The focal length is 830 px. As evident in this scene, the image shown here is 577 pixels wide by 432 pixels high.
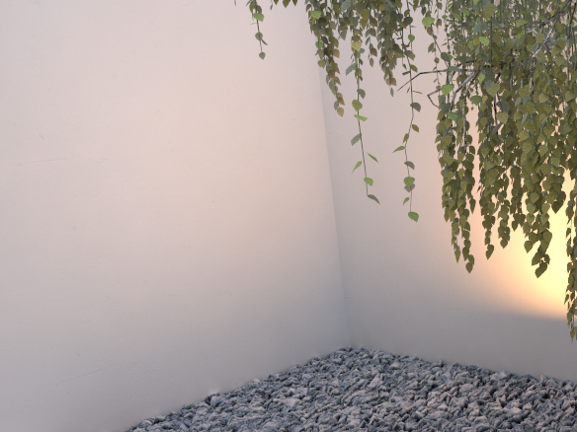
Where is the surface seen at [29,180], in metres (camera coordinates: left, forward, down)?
(0.93, 3.76, -0.13)

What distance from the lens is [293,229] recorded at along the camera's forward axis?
4.46 meters

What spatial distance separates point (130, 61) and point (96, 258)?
83cm

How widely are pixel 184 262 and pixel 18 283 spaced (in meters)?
0.65

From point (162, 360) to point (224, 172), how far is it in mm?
885

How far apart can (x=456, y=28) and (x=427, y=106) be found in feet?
4.87

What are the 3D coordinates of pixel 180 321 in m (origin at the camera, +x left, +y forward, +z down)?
(0.44, 4.12, 0.47)

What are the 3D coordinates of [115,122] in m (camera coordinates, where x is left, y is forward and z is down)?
(0.67, 3.94, -0.38)

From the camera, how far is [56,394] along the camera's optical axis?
3833mm

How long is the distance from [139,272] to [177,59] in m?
0.94

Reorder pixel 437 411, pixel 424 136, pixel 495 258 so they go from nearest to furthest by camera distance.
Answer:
1. pixel 437 411
2. pixel 495 258
3. pixel 424 136

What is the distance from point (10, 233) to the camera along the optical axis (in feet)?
12.2

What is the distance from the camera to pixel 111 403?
3955mm

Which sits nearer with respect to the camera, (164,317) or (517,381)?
(517,381)

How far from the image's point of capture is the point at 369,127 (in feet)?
14.1

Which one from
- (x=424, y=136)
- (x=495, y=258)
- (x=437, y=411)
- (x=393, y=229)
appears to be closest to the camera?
(x=437, y=411)

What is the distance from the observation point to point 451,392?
3655 mm

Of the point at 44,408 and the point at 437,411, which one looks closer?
the point at 437,411

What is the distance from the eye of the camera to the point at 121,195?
3.96 metres

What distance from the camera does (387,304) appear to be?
172 inches

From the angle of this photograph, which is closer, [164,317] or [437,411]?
[437,411]

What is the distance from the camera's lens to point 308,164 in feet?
14.8

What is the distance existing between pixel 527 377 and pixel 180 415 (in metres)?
1.52
